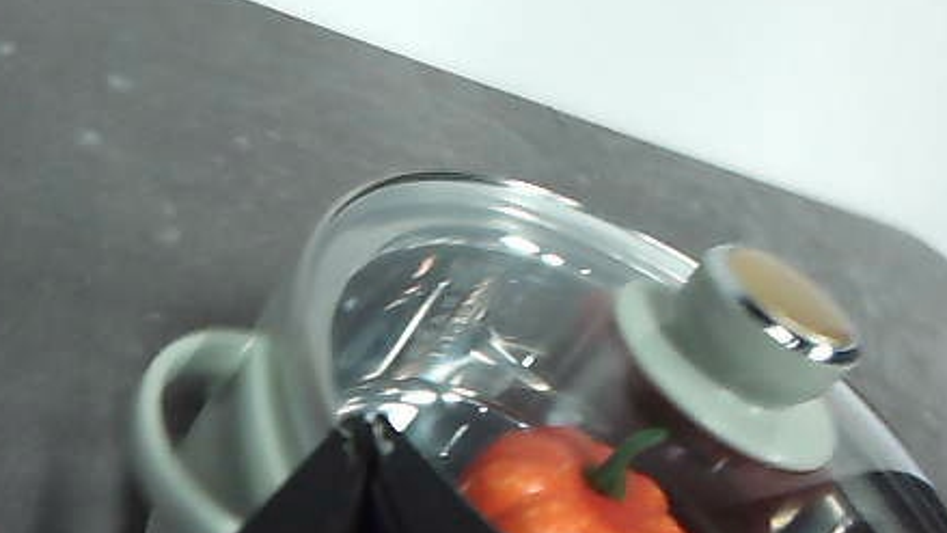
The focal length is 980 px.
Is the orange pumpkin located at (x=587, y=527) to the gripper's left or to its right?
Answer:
Right
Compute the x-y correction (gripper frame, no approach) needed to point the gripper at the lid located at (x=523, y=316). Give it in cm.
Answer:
6 cm to the right, 9 cm down
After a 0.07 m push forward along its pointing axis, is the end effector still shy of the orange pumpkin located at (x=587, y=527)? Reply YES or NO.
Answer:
YES
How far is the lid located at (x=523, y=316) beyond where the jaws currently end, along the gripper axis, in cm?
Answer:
23 cm
